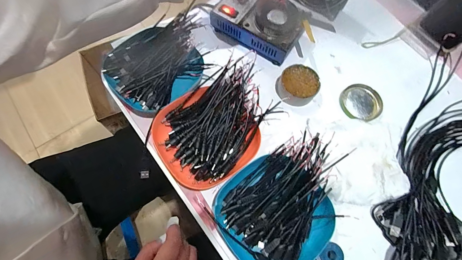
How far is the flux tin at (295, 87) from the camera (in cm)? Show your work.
Endpoints: (275, 85), (320, 85)
Actual size ≈ 7.6 cm
Apparent size = 320 - 275 = 45 px
Focal length ≈ 240 px
Distance = focal length * actual size / apparent size = 240 * 7.6 / 45 = 40.5 cm
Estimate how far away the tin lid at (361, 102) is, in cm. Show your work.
Endpoints: (339, 102), (383, 102)
Actual size ≈ 7.3 cm
Apparent size = 383 - 339 = 44 px
Distance = focal length * actual size / apparent size = 240 * 7.3 / 44 = 39.8 cm
